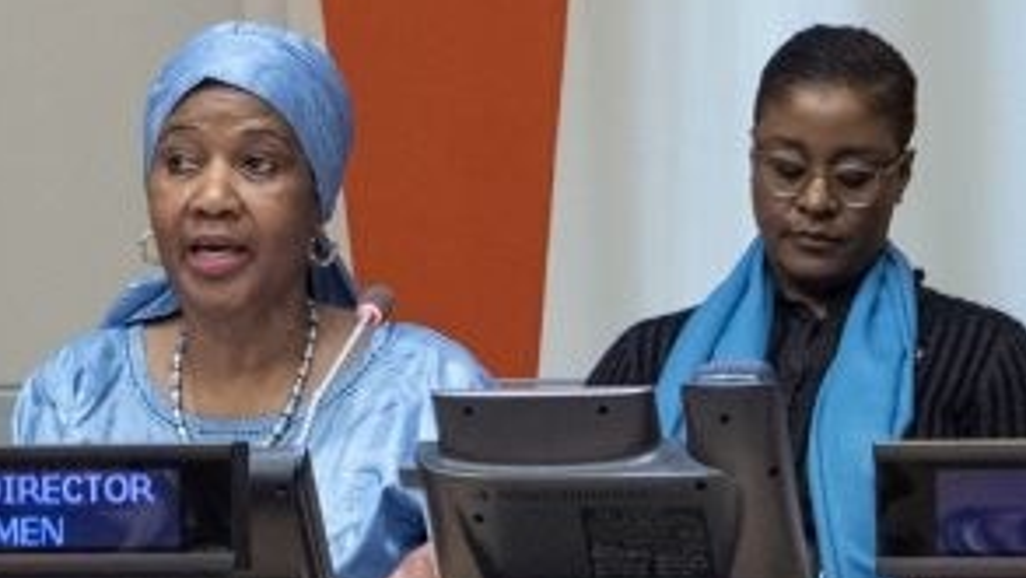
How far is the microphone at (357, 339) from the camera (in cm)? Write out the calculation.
Edge pixels: (388, 288), (306, 443)
Physical size across the view: about 15.1 cm
Size in the image = sqrt((388 - 306)^2 + (443 - 288)^2) = 175 px
Focal length: about 3310 px
Distance = focal length * physical size / size in the image = 3310 * 15.1 / 175 = 285.6 cm
